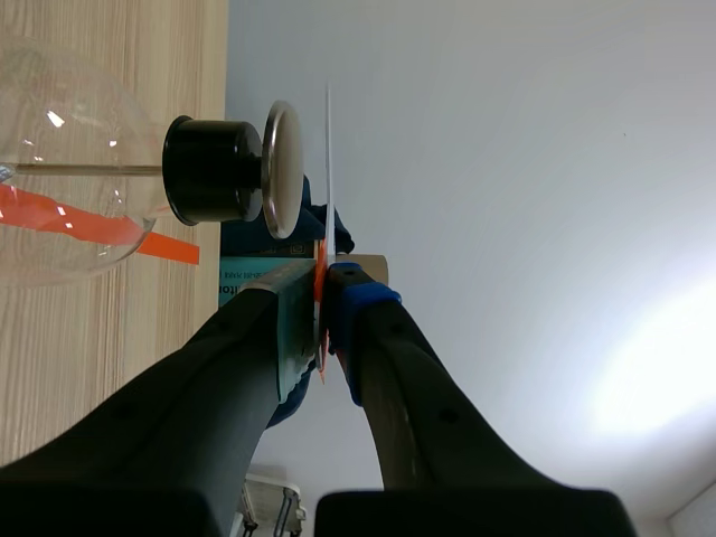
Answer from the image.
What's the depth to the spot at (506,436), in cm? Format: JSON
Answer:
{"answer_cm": 175.3}
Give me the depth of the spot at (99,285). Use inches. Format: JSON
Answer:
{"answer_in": 11.5}
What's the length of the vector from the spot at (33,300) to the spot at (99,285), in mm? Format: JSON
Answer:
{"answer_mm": 57}
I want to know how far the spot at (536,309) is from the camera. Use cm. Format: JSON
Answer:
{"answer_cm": 129.1}
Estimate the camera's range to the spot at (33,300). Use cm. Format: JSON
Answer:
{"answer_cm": 23.4}
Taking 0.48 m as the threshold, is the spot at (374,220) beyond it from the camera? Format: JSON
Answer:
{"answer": true}
